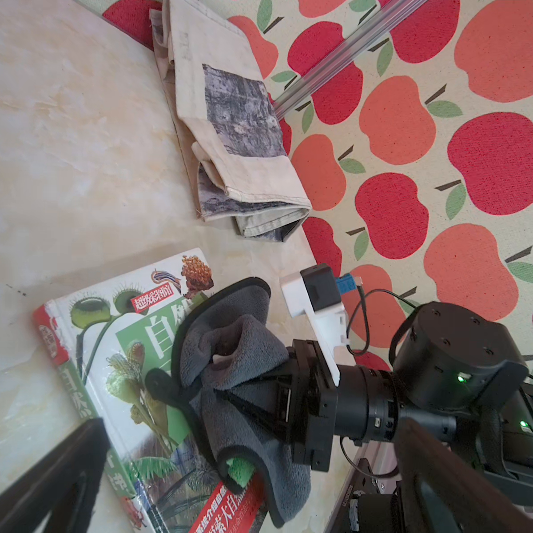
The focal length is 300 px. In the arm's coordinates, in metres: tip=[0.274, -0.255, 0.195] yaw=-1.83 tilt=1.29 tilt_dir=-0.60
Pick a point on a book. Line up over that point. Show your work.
Book: at (106, 328)
Spot straight below the gripper: (30, 470)
Gap right in the image ≈ 0.008 m
Gap up in the image ≈ 0.086 m
Image right, in the arm's axes = (cos(yaw), sin(yaw)) = (cos(-1.83), sin(-1.83)) = (-0.256, -0.967)
Image up, in the arm's axes = (-sin(yaw), cos(yaw)) = (0.967, -0.256)
Move = gap right × image right + gap up × image up = 0.008 × (-0.256, -0.967) + 0.086 × (0.967, -0.256) = (0.081, -0.030) m
New position = tip + move = (0.274, -0.255) + (0.081, -0.030) = (0.355, -0.285) m
Length of the move = √(0.081² + (-0.030)²) = 0.086 m
Already lined up (within 0.02 m)? 0.086 ≥ 0.02, so no
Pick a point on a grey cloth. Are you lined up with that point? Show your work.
Grey cloth: at (228, 332)
Spot straight below the gripper: (30, 470)
Gap right in the image ≈ 0.101 m
Gap up in the image ≈ 0.103 m
Image right, in the arm's axes = (cos(yaw), sin(yaw)) = (cos(-1.83), sin(-1.83)) = (-0.256, -0.967)
Image up, in the arm's axes = (-sin(yaw), cos(yaw)) = (0.967, -0.256)
Move = gap right × image right + gap up × image up = 0.101 × (-0.256, -0.967) + 0.103 × (0.967, -0.256) = (0.074, -0.124) m
New position = tip + move = (0.274, -0.255) + (0.074, -0.124) = (0.348, -0.379) m
Length of the move = √(0.074² + (-0.124)²) = 0.144 m
Lined up (within 0.02 m)? 0.144 ≥ 0.02, so no
